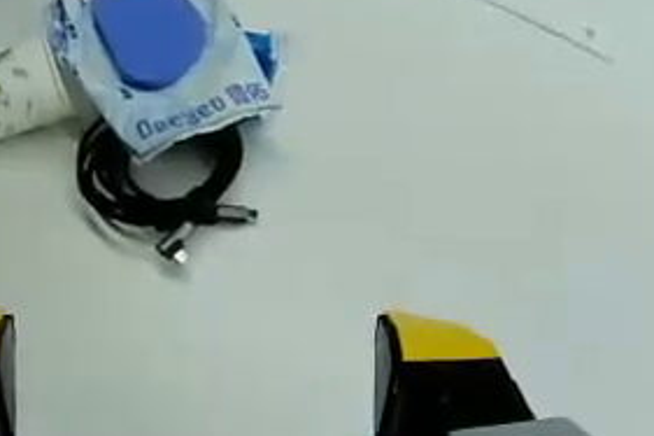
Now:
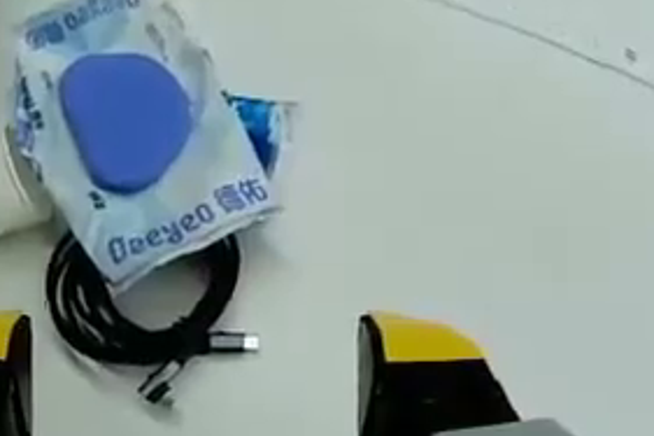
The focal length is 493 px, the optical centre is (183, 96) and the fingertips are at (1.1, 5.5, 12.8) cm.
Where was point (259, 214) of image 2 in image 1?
[262, 109]
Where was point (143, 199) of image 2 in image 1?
[165, 93]
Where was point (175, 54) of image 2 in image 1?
out of view
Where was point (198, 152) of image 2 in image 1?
[212, 61]
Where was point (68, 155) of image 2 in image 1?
[100, 58]
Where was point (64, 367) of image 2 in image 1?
[88, 235]
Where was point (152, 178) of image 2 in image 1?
[172, 78]
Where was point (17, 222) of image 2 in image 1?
[49, 116]
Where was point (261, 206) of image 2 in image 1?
[264, 103]
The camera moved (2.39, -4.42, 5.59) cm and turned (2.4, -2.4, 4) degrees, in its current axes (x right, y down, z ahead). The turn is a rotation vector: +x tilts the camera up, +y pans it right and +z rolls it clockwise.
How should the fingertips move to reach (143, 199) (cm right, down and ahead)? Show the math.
In image 1: (165, 93)
Lens distortion: small
Corrected for the turn = (165, 93) rotated by (-2.4, 2.4, -4) degrees = (186, 114)
Parallax in y = 114 - 199 = -85 px
Pixels from centre = 114 - 96 = 18 px
Depth = (focal length · move down - pixels from centre · move ahead) / parallax = (493 · (-4.42) - 18 · 5.59) / (-85) = (-2179.06 - 100.62) / (-85) = -2279.68 / (-85) = 26.8 cm
Right of the camera ≈ -2.3 cm
Down from the camera ≈ 5.7 cm
Offset = (right, down, depth) - fingertips = (-2.3, 5.7, 26.8) - (1.1, 5.5, 12.8) = (-3.4, 0.2, 14.0) cm
Between the fingers? no
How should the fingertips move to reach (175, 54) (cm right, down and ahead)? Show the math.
In image 1: out of view, so can't triangulate
Estimated depth ≈ 33.2 cm
Right of the camera = (x - centre x) · depth / focal length = (175 - 183) · 33.2 / 493 = -0.5 cm
Down from the camera = (y - centre y) · depth / focal length = (54 - 96) · 33.2 / 493 = -2.8 cm
Offset = (right, down, depth) - fingertips = (-0.5, -2.8, 33.2) - (1.1, 5.5, 12.8) = (-1.6, -8.3, 20.4) cm
Between the fingers? no
